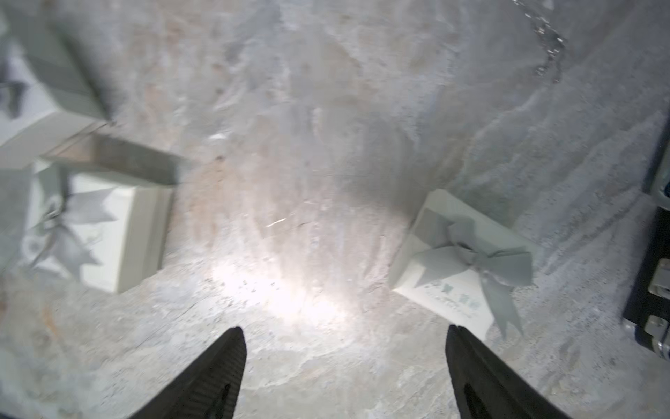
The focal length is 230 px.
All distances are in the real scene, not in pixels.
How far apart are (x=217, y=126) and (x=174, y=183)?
0.057 meters

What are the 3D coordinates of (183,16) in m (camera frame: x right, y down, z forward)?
(-0.124, -0.139, 0.184)

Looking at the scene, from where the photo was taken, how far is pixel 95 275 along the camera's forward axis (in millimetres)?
163

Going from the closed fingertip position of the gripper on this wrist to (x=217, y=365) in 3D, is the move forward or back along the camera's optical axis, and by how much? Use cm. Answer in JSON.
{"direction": "back", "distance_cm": 1.9}

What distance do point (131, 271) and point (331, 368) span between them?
17.4 cm

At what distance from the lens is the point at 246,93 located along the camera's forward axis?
189 millimetres

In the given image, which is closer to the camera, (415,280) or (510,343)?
(415,280)

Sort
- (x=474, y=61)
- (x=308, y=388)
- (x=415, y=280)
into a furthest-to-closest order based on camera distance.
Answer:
1. (x=308, y=388)
2. (x=474, y=61)
3. (x=415, y=280)

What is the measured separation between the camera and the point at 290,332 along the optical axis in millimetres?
204

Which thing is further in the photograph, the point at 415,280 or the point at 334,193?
the point at 334,193

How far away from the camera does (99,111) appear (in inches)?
7.44

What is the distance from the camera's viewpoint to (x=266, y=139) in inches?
7.53

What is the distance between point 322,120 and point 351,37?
0.064 meters

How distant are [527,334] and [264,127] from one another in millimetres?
277

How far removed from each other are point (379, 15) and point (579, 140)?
0.186 m

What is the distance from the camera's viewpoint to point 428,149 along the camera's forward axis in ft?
0.630

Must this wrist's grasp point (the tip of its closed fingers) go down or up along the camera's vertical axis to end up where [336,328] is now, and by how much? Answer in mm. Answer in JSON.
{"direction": "down", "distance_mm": 47}

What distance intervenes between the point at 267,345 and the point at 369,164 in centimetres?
17.0

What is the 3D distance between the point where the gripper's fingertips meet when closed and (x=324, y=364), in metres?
0.136

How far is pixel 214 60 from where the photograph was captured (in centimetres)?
18.6

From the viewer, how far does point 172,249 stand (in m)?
0.199

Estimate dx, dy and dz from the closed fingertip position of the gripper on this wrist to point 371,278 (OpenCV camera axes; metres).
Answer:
(0.025, 0.006, 0.105)

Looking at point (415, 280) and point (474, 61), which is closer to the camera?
point (415, 280)

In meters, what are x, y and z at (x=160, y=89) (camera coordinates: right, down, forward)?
(-0.145, -0.088, 0.188)

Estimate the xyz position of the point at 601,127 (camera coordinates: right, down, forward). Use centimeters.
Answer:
(21.1, -6.0, 19.0)

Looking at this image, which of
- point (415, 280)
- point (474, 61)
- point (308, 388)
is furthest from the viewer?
point (308, 388)

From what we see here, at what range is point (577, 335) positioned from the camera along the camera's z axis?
0.669 ft
